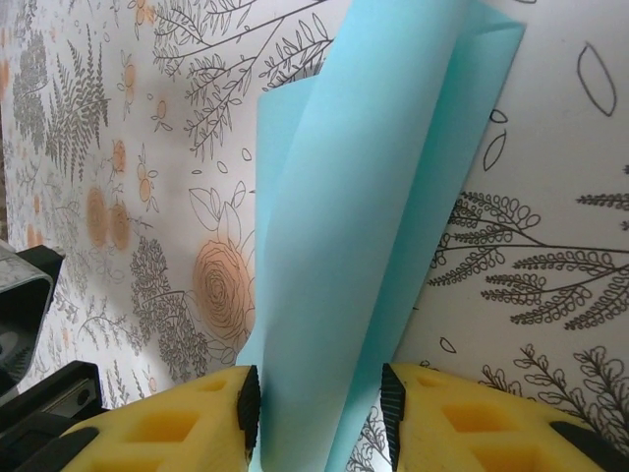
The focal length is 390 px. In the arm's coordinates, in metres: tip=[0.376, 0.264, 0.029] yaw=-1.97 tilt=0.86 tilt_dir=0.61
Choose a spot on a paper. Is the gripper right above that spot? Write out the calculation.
Paper: at (354, 215)
Where the gripper would land: (322, 382)
Gap right in the picture ≈ 0.012 m
Gap up in the picture ≈ 0.040 m
Picture right, in the arm's axes = (cos(yaw), sin(yaw)) = (cos(-1.97), sin(-1.97)) = (-0.389, -0.921)
Picture up, in the arm's axes = (-sin(yaw), cos(yaw)) = (0.921, -0.389)
Move = gap right * picture right + gap up * picture up = 0.012 * (-0.389, -0.921) + 0.040 * (0.921, -0.389) = (0.032, -0.027) m
Target = tip + move = (0.376, 0.264) + (0.032, -0.027) = (0.408, 0.237) m
Distance to move = sqrt(0.032^2 + (-0.027)^2) = 0.042 m
Lined up (within 0.02 m)? 0.042 >= 0.02, so no
